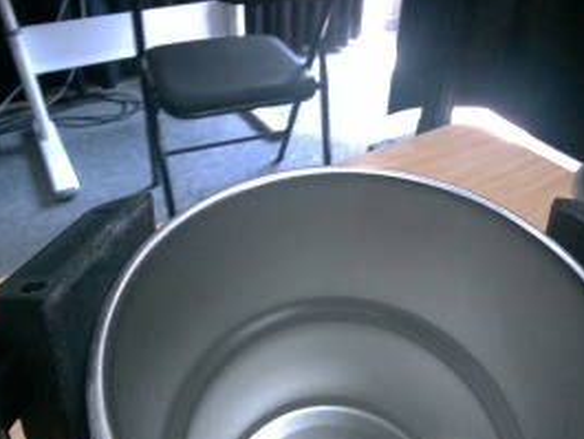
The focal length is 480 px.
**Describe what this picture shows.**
A close view into a round, empty metal container between two black gripper fingers, with a wooden surface, a black folding chair and a greyish-blue floor behind it.

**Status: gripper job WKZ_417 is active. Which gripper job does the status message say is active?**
The active gripper job is WKZ_417.

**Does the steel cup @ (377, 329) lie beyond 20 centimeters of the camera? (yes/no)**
no

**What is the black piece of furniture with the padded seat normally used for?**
It is normally used for sitting on.

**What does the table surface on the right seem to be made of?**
Light brown wood or wood laminate

